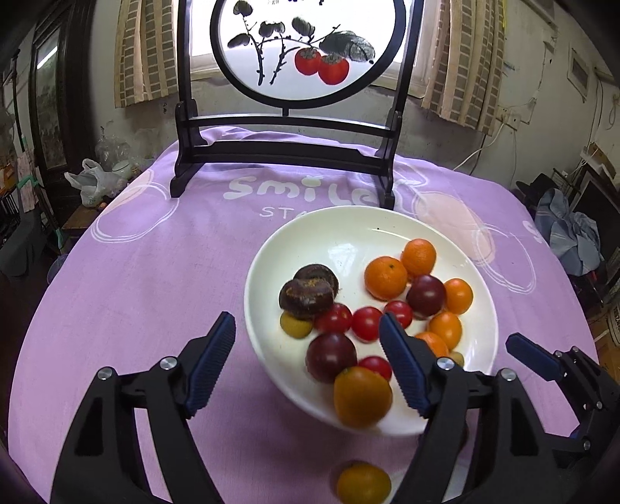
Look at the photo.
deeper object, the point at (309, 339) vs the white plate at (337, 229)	The white plate at (337, 229).
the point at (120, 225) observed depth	266 mm.
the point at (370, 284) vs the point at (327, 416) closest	The point at (327, 416).
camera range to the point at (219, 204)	320 mm.
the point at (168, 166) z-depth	386 mm.
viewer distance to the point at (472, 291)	225 mm.
